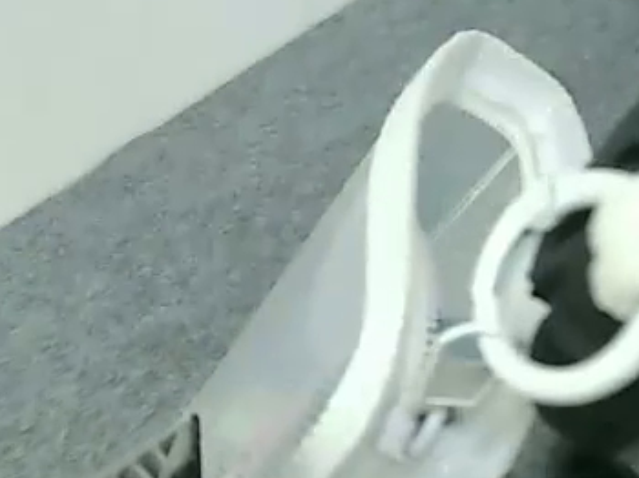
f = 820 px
Q1. Between pixel (136, 469) and pixel (126, 234), how much farther out is the latter?
A: 31.1 cm
B: 60.9 cm
A1. A

Q2. Between pixel (265, 212) and pixel (384, 59), how much farther out is the latter?
A: 28.5 cm
B: 4.6 cm
C: 15.5 cm
D: 8.4 cm
A2. D

Q3. Between pixel (296, 256) and pixel (6, 90), how much farther out is the latter?
A: 8.2 cm
B: 5.3 cm
A3. A

Q4. What's the range from the camera to pixel (35, 230)?
A: 20.9 cm
B: 64.7 cm
C: 30.5 cm
D: 44.4 cm
A4. D

Q5. If I drew a straight line from pixel (35, 230) to pixel (296, 256), how long would it be?
A: 16.1 cm
B: 10.8 cm
A5. A

